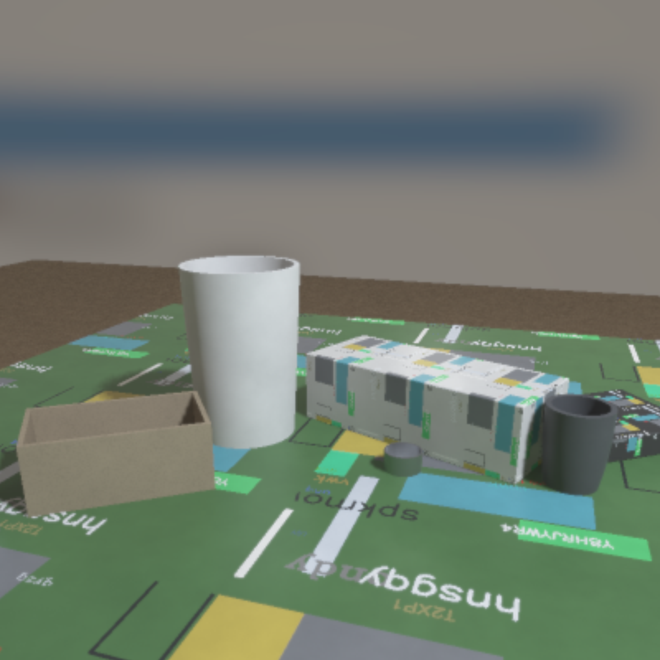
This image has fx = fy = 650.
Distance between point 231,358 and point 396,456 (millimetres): 164mm
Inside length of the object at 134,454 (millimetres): 129mm
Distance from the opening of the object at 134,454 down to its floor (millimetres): 52mm
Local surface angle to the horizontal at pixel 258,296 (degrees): 88 degrees
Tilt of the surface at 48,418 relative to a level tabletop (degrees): 90 degrees
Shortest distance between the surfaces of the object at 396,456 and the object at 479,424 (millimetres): 17mm
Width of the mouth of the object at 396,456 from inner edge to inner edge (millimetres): 29mm
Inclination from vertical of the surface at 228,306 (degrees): 2 degrees
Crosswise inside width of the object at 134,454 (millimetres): 71mm
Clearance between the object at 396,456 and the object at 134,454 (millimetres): 140mm
